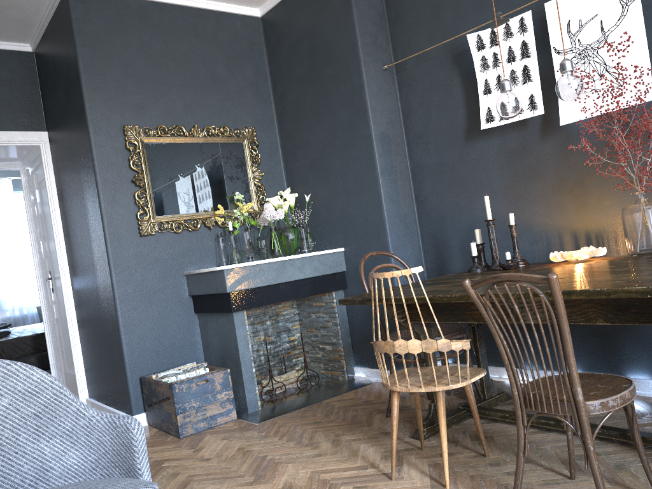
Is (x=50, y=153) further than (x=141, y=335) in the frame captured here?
Yes

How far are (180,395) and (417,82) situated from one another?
2525 millimetres

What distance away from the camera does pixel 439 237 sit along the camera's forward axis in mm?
3823

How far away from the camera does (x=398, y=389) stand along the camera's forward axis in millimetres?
2287

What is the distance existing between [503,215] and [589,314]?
4.82 ft

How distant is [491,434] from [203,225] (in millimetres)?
2508

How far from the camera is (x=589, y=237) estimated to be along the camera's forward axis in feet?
9.85

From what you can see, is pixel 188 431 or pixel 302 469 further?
pixel 188 431

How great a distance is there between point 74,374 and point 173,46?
9.71 feet

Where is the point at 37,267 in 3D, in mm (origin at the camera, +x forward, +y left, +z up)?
(5351, 2737, -135)

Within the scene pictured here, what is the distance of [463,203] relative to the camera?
3624mm

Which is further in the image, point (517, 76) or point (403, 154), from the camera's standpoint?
point (403, 154)

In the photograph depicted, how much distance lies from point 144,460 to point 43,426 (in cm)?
32

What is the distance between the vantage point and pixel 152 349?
12.7ft

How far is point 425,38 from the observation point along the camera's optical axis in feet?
12.1

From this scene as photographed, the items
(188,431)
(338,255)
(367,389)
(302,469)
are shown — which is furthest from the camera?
(338,255)

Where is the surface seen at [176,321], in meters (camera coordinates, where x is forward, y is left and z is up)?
(3.98, 1.05, -0.48)

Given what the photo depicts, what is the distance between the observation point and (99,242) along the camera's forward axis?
3849mm

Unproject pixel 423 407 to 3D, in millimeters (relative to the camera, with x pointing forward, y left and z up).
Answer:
(3224, -554, -877)

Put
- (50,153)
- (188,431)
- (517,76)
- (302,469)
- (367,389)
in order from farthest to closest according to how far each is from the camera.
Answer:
1. (50,153)
2. (367,389)
3. (188,431)
4. (517,76)
5. (302,469)

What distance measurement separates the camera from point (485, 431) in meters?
2.69

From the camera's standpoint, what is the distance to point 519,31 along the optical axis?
307 centimetres

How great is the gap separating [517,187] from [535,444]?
59.1 inches
